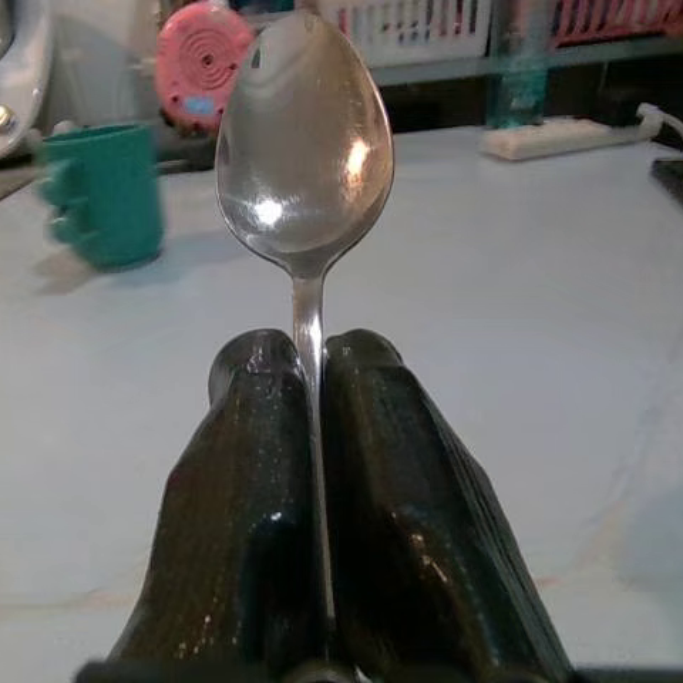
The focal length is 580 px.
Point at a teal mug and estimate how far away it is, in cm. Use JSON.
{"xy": [101, 188], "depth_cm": 38.6}
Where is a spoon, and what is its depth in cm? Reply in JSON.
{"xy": [303, 145], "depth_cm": 12.0}
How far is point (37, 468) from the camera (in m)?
0.233
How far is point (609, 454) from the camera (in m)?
0.207
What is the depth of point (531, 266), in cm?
35.7
